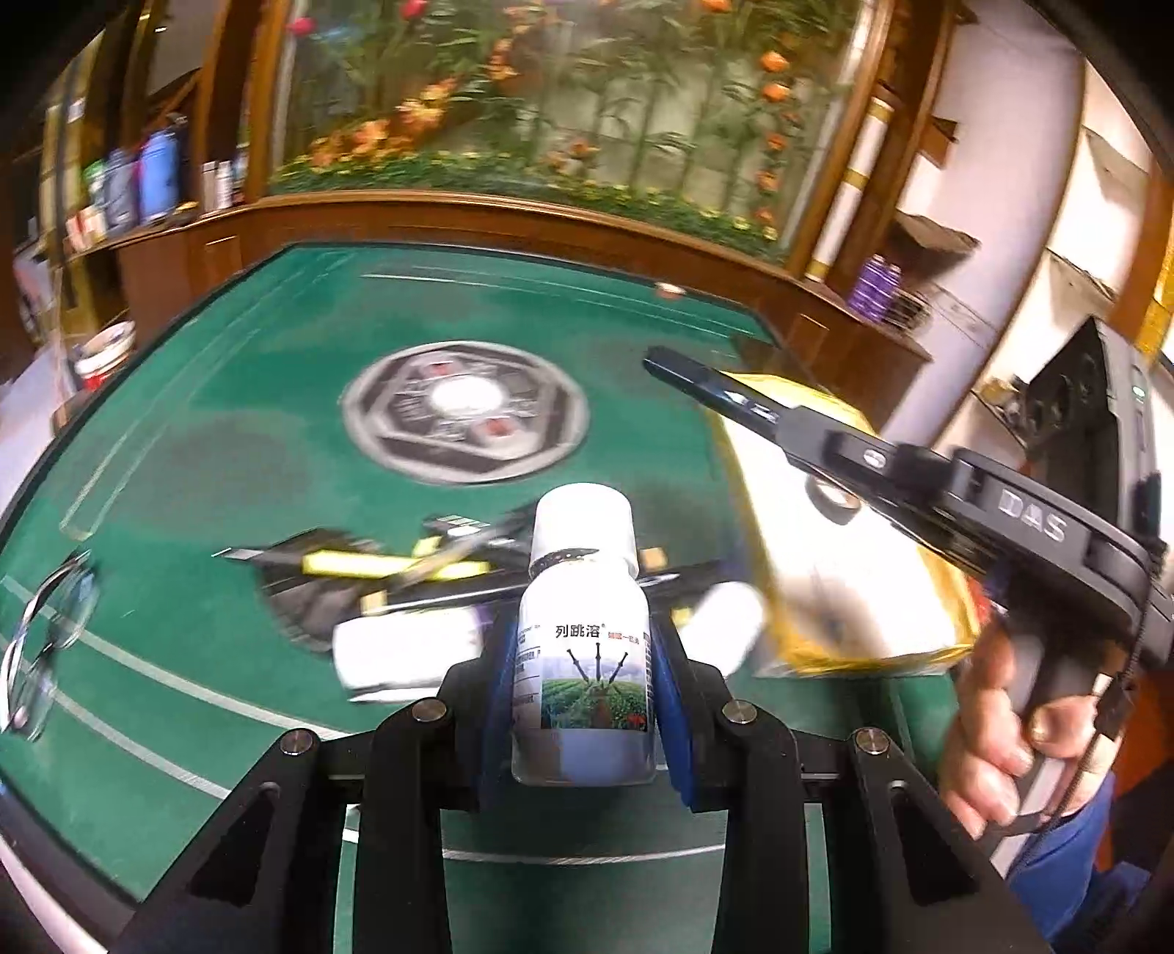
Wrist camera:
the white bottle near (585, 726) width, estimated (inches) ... 1.2
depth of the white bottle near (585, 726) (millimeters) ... 87
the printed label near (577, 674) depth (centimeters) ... 9.2
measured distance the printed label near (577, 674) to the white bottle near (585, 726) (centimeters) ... 1.2
